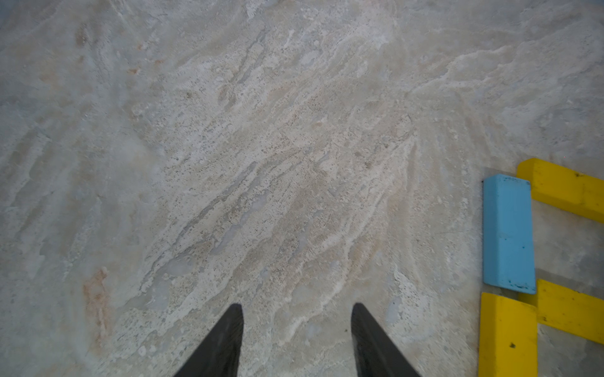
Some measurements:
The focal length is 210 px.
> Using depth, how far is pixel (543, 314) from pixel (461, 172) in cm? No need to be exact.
11 centimetres
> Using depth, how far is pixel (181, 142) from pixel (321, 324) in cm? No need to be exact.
19 centimetres
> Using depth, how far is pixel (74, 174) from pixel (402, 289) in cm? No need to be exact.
30 centimetres
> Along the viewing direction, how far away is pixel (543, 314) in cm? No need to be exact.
16 centimetres
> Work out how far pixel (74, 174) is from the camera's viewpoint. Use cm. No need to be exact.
19 centimetres
